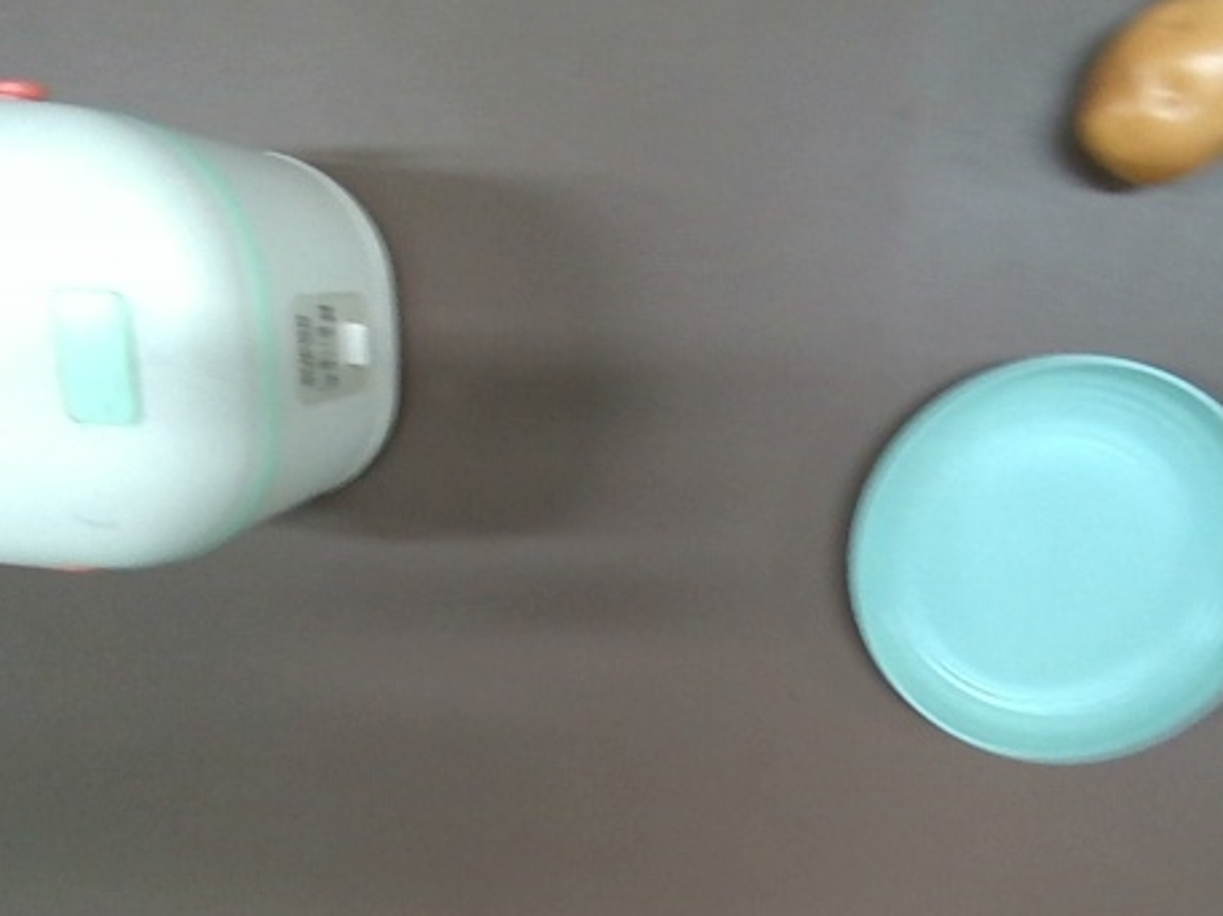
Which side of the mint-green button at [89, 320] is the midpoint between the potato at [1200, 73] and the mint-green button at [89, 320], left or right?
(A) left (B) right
B
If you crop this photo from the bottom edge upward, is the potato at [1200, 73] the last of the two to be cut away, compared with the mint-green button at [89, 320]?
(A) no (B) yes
B
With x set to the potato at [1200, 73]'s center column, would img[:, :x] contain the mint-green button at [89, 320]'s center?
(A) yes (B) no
A
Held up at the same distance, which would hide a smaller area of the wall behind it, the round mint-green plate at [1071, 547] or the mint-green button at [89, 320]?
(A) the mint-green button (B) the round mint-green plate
A
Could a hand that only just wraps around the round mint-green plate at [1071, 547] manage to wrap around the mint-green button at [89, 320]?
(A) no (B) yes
B
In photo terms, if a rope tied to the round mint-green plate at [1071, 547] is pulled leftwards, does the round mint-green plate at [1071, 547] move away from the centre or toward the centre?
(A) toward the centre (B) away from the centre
A
